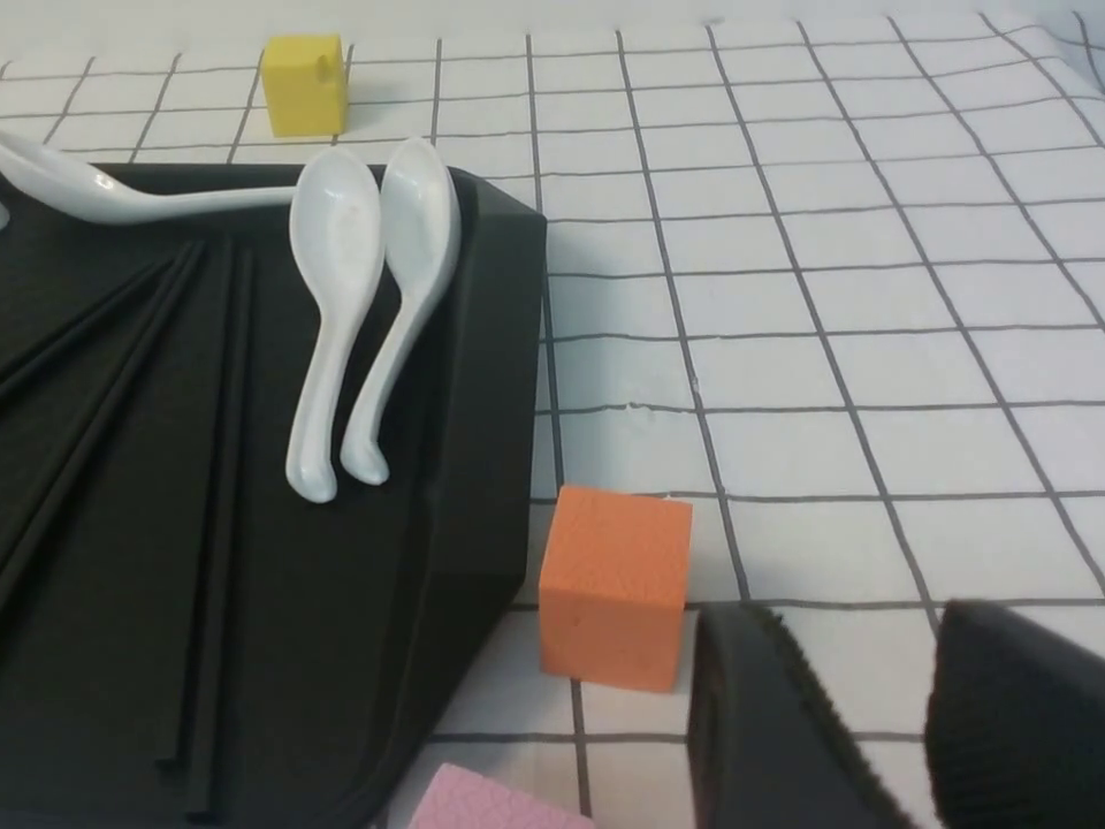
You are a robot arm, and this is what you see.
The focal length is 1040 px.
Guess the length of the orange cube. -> Estimated 5.4 centimeters.
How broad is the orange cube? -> Around 3.7 centimeters, I'd say.
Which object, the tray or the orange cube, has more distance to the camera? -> The tray sits farther back.
